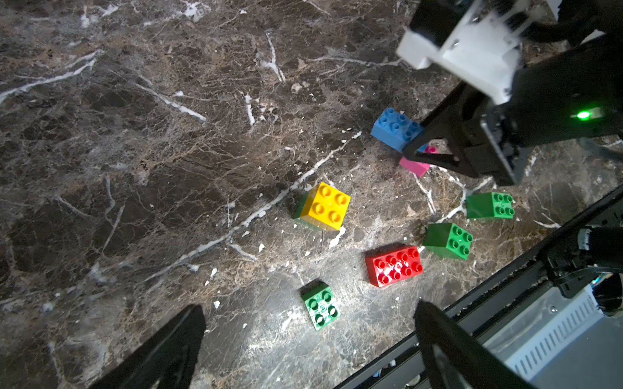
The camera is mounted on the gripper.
If the green end brick at (448, 239) started tipping sideways toward the yellow brick at (327, 203), which side of the green end brick at (448, 239), right or left as the camera sees it, would need a brace?
Answer:
left
From the middle of the image, which direction, right or left, should a sideways sweep go so that it meets the green end brick at (448, 239) on its way to the border?
Answer:
right
Which of the gripper's sides, right or left, faces the blue brick at (394, 130) from the wrist camera's view?
Answer:
right
